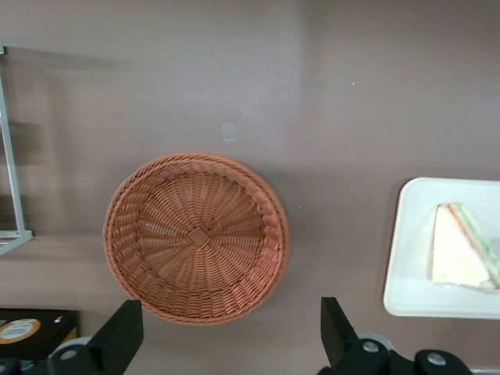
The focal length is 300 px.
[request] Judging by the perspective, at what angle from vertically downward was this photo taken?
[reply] around 11 degrees
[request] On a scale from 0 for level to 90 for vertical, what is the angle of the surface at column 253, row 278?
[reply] around 57 degrees
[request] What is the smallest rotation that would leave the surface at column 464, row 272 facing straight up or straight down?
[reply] around 63 degrees
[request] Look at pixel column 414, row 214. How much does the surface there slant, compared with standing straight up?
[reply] around 89 degrees
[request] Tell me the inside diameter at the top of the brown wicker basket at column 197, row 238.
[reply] around 273 mm
